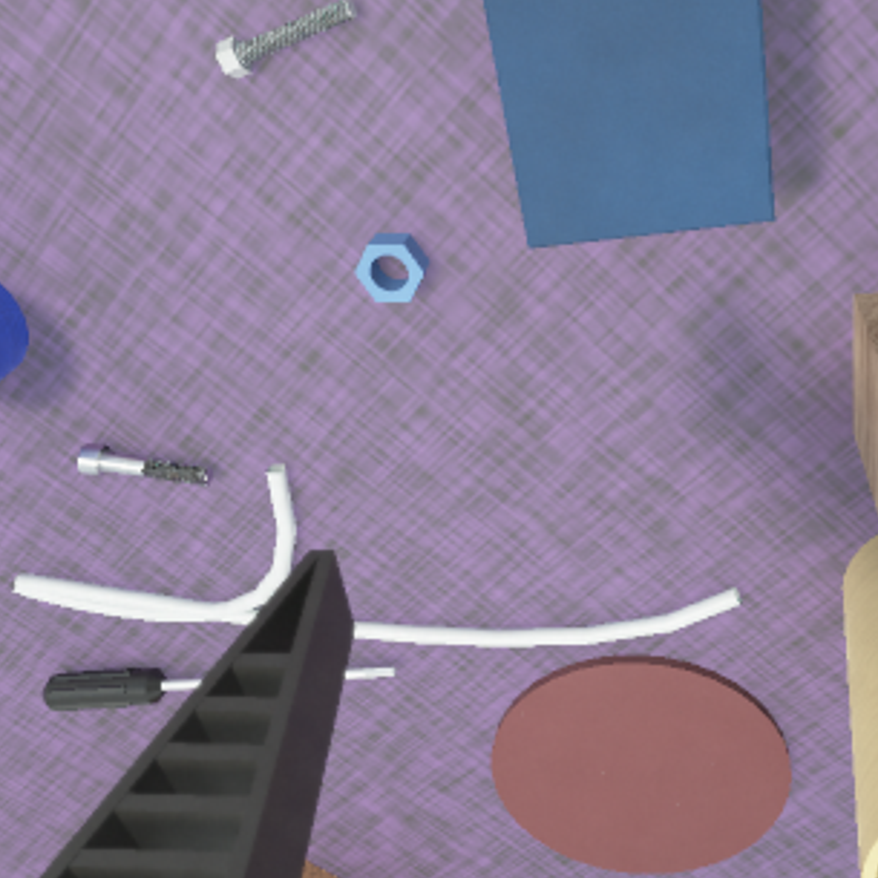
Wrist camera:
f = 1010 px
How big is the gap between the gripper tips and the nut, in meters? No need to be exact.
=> 0.17
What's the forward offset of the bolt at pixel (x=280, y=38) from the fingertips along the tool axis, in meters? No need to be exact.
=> 0.16
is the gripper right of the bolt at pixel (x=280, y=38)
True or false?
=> True.
